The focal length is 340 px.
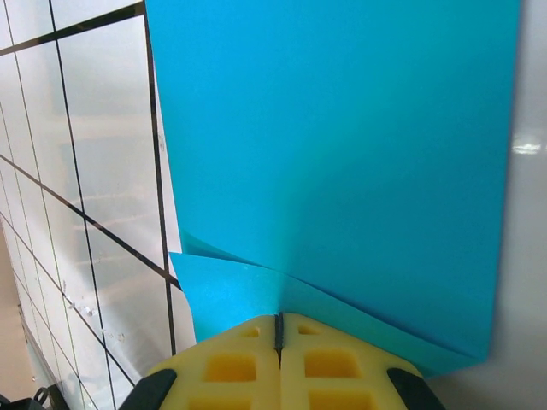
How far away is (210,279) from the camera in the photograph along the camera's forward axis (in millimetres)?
115

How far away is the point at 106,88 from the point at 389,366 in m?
0.149

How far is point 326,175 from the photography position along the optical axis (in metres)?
0.074

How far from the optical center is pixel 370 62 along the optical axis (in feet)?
0.204

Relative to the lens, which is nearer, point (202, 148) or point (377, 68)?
point (377, 68)

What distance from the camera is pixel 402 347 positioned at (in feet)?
0.230

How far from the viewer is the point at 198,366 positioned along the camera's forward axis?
0.215 feet

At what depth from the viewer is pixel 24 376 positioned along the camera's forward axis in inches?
25.46

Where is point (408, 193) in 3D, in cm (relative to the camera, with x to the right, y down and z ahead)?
(2.5, -0.3, 6.2)

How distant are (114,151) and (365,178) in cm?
12.5

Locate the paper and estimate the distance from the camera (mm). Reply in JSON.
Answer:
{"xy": [342, 154], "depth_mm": 70}

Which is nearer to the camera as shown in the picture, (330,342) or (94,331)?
(330,342)

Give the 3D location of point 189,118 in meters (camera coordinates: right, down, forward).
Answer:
(-0.026, -0.028, 0.105)

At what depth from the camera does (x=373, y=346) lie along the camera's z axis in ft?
0.230

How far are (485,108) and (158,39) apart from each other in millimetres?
98

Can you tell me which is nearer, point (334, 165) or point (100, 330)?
point (334, 165)

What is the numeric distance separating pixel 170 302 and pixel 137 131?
0.073 metres

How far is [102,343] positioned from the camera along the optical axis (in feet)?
0.796
